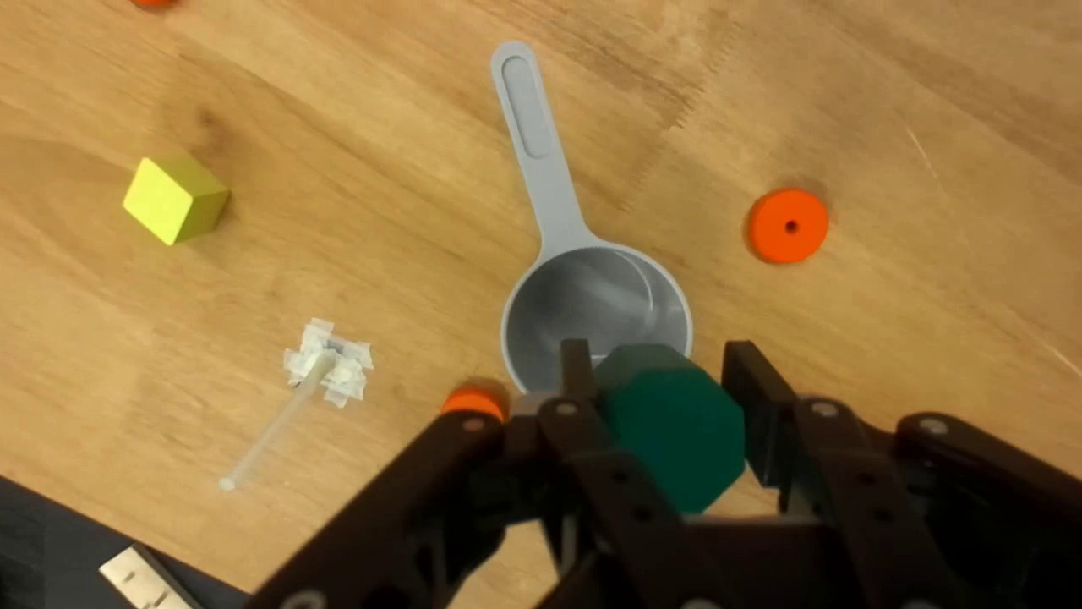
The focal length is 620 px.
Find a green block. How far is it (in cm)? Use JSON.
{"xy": [677, 444], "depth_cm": 14.6}
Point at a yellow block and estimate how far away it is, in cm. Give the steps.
Pixel: (176, 201)
Edges: (147, 229), (202, 165)
Size in the image = sqrt((202 - 147)**2 + (229 - 165)**2) = 84 px
Real size ~ 4.2 cm
Depth = focal length * real size / size in the image = 620 * 4.2 / 84 = 31.0 cm
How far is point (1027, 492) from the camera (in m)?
0.099
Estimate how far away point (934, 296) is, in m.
0.323
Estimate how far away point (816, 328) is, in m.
0.331
